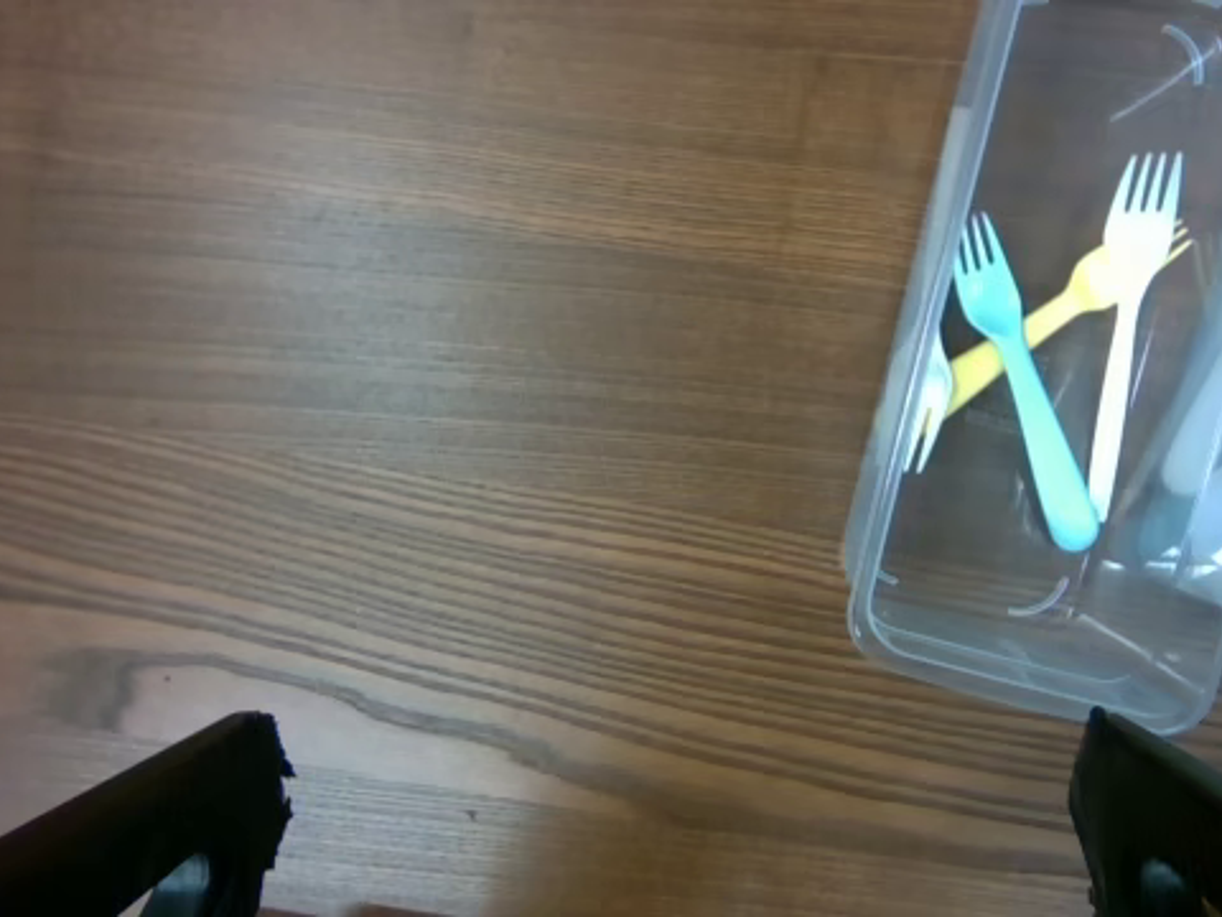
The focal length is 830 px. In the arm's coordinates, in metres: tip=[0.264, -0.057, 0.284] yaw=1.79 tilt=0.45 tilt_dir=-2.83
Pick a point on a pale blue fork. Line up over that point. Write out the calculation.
Pale blue fork: pixel (991, 296)
Going straight down, the gripper lands at: (710, 529)
Gap right in the picture ~ 0.131 m
Gap up in the picture ~ 0.110 m
Picture right, in the arm's axes = (cos(yaw), sin(yaw)) = (cos(1.79), sin(1.79)) = (-0.217, 0.976)
Picture up, in the arm's axes = (-sin(yaw), cos(yaw)) = (-0.976, -0.217)
Move = gap right * picture right + gap up * picture up = 0.131 * (-0.217, 0.976) + 0.110 * (-0.976, -0.217) = (-0.136, 0.104) m
Goal = tip + move = (0.264, -0.057) + (-0.136, 0.104) = (0.128, 0.047) m
Length of the move = sqrt((-0.136)**2 + 0.104**2) = 0.171 m
Lined up before moving (within 0.02 m)? 0.171 >= 0.02, so no
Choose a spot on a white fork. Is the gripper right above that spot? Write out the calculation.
White fork: pixel (1144, 215)
Going straight down, the gripper lands at: (710, 529)
Gap right in the picture ~ 0.201 m
Gap up in the picture ~ 0.148 m
Picture right, in the arm's axes = (cos(yaw), sin(yaw)) = (cos(1.79), sin(1.79)) = (-0.217, 0.976)
Picture up, in the arm's axes = (-sin(yaw), cos(yaw)) = (-0.976, -0.217)
Move = gap right * picture right + gap up * picture up = 0.201 * (-0.217, 0.976) + 0.148 * (-0.976, -0.217) = (-0.188, 0.164) m
Goal = tip + move = (0.264, -0.057) + (-0.188, 0.164) = (0.076, 0.107) m
Length of the move = sqrt((-0.188)**2 + 0.164**2) = 0.249 m
Lined up (within 0.02 m)? 0.249 >= 0.02, so no
